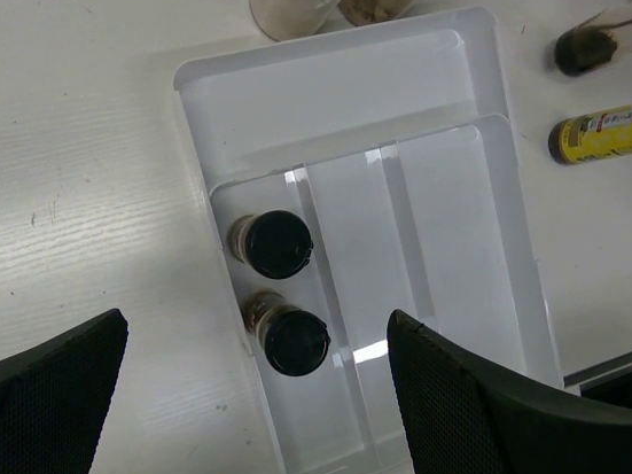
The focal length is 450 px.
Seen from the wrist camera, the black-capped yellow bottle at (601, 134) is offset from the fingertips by two hundred eighty-six millimetres to the right.
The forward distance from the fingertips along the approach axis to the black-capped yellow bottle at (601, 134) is two hundred forty-eight millimetres.
